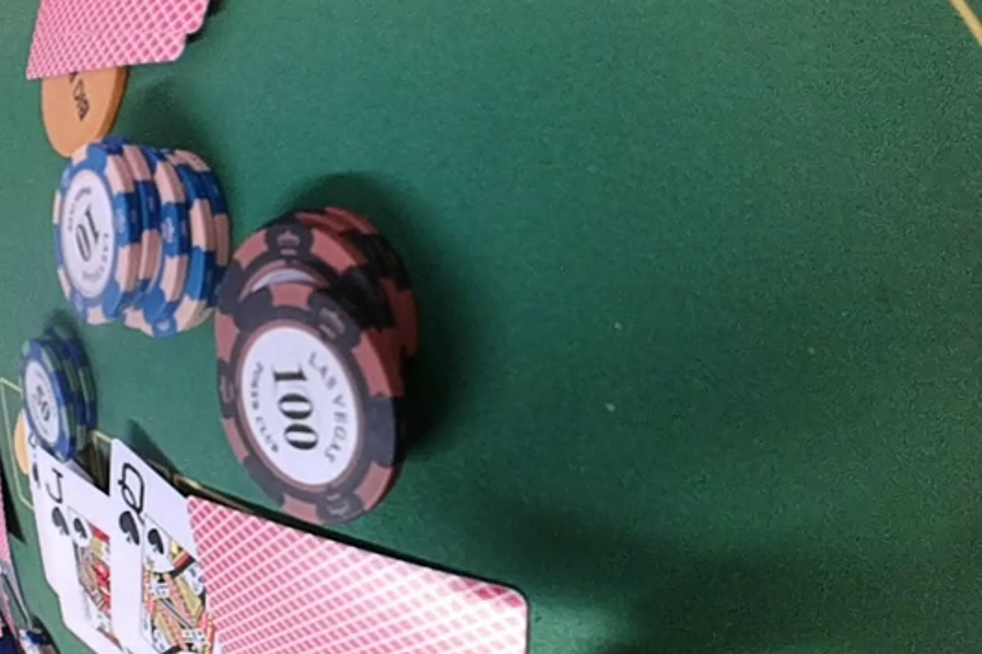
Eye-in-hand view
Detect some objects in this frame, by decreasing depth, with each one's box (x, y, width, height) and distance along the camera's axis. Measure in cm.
- blue poker chip: [20, 339, 63, 122], 16.6 cm
- orange poker chip: [43, 69, 85, 88], 13.8 cm
- blue poker chip: [54, 143, 91, 181], 11.6 cm

